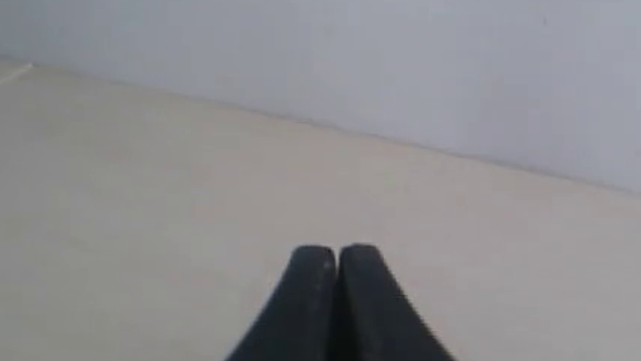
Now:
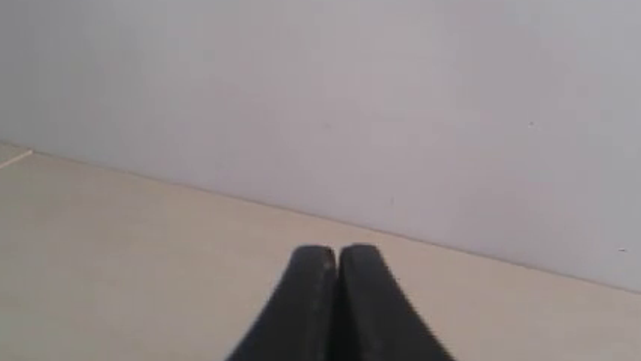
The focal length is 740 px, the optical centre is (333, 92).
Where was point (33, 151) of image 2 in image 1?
[30, 67]
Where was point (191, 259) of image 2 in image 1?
[193, 173]
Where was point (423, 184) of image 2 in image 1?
[429, 90]
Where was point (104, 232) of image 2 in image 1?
[104, 148]
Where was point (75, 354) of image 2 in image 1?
[77, 272]
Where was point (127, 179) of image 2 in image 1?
[125, 94]
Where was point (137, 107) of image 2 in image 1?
[130, 19]
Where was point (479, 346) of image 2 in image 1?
[487, 253]
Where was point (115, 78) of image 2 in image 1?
out of view
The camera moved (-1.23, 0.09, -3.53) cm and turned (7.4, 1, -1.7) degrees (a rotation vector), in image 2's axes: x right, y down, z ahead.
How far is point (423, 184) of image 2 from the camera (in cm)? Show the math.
Match in image 1: (429, 90)
Lens distortion: small
With the camera's turn undone = (429, 90) rotated by (-7.4, -1, 1.7) degrees = (415, 189)
Parallax in x = 415 - 423 = -8 px, too small to triangulate
Depth: about 75.0 cm
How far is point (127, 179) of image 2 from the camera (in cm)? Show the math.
Match in image 1: (125, 94)
Lens distortion: small
With the camera's turn undone = (125, 94) rotated by (-7.4, -1, 1.7) degrees = (108, 184)
Parallax in x = 108 - 127 = -19 px
Pixels from centre = 108 - 333 = -225 px
Depth = (focal length * move right - pixels from centre * move ahead) / parallax = (740 * (-1.23) - (-225) * (-3.53)) / (-19) = (-910.2 - 794.25) / (-19) = -1704.45 / (-19) = 89.7 cm
